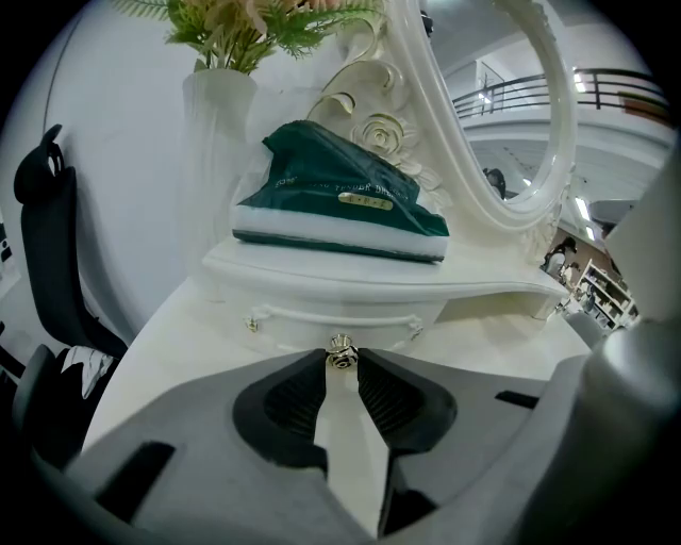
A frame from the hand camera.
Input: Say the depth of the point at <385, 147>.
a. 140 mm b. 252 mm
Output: a.
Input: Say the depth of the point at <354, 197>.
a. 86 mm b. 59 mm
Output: a.
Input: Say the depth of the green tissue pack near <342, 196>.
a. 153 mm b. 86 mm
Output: b.
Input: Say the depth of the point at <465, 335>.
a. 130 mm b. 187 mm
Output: b.
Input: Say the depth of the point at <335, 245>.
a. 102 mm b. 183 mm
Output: a.
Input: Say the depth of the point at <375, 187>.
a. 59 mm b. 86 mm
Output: b.
